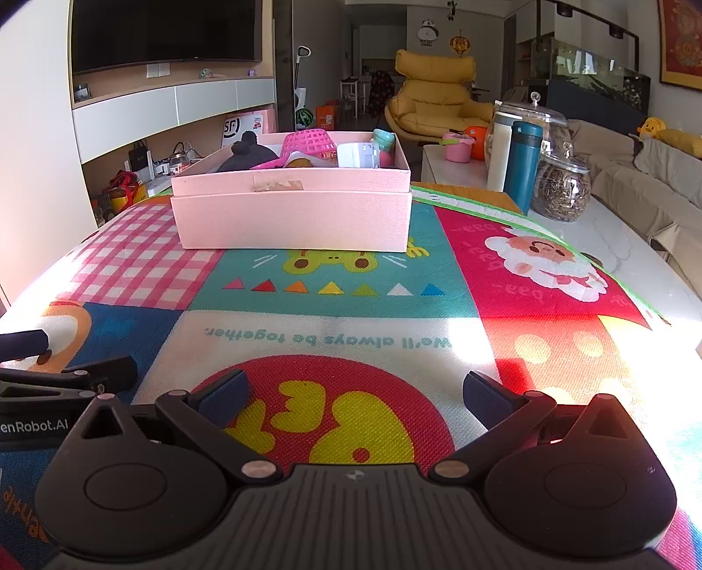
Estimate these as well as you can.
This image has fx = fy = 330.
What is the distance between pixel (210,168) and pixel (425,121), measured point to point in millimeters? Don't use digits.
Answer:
One thousand eight hundred forty-nine millimetres
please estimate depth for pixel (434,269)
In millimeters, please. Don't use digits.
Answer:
Two hundred thirty-eight millimetres
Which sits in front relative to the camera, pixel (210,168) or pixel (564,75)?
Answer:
Pixel (210,168)
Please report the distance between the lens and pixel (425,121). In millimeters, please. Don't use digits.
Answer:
One thousand seven hundred eighty millimetres
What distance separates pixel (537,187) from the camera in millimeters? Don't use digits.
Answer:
Six hundred fifty-four millimetres
